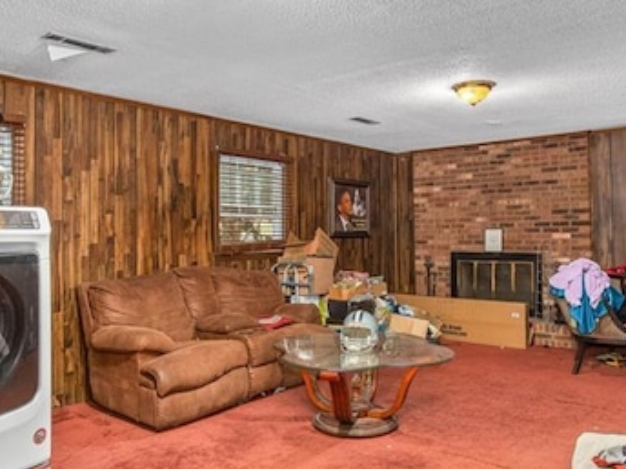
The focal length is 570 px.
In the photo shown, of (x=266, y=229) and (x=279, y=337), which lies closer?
(x=279, y=337)

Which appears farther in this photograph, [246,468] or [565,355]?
[565,355]

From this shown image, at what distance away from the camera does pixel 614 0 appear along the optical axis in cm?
261

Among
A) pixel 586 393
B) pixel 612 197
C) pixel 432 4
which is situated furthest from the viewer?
pixel 612 197

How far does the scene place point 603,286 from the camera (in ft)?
15.2

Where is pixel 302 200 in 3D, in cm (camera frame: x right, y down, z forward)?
(-10, -36, 606)

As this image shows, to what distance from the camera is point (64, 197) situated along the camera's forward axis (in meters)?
4.02

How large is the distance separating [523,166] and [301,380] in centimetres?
363

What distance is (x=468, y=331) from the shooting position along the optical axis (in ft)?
20.3

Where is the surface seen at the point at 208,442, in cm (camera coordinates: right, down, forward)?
(-59, 118, 327)

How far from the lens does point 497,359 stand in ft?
17.5

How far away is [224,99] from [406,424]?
2.74 meters

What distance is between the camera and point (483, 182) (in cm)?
667

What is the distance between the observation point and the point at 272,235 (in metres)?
5.71

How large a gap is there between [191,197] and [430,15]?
9.05ft

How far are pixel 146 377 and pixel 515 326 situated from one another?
3.88 metres

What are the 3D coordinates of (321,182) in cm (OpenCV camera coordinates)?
(9, -57, 630)

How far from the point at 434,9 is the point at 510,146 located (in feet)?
13.5

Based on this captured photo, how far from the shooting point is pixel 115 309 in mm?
3960

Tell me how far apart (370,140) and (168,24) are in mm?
3892

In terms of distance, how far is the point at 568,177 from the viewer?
6.05 m

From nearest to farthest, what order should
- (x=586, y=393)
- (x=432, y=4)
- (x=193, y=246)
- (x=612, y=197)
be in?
1. (x=432, y=4)
2. (x=586, y=393)
3. (x=193, y=246)
4. (x=612, y=197)

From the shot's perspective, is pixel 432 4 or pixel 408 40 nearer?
pixel 432 4
